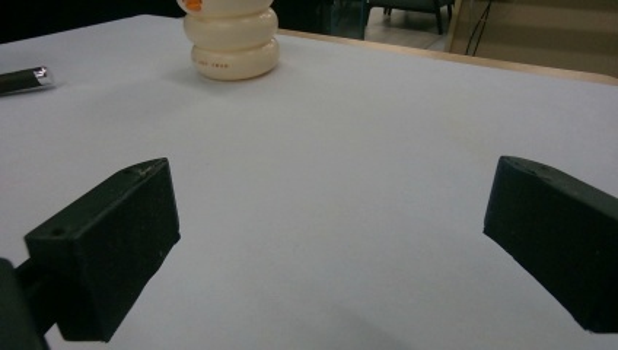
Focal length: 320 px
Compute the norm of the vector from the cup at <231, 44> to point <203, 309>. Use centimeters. 27.1 cm
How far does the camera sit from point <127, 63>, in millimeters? 415 mm
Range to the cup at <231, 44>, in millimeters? 326 mm
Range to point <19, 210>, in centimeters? 19.6 cm
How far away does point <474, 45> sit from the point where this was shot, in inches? 53.0 in
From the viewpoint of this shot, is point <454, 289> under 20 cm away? yes
